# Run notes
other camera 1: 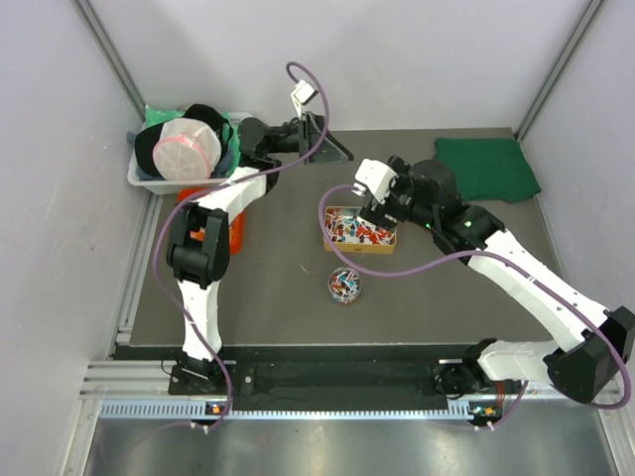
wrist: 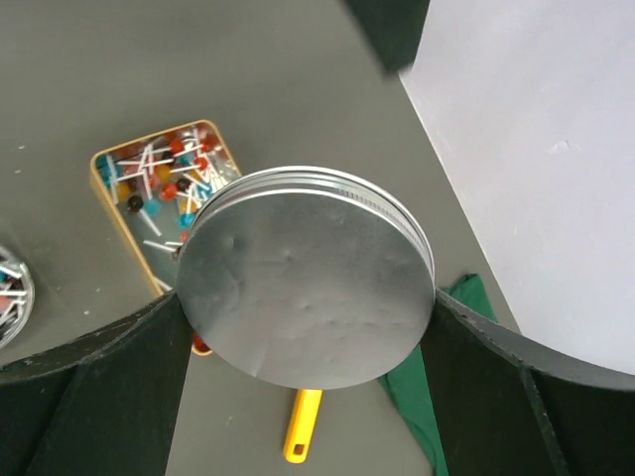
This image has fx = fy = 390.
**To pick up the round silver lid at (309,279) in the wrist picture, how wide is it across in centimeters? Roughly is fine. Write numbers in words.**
eight centimetres

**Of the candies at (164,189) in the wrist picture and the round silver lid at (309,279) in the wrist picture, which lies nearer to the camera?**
the round silver lid

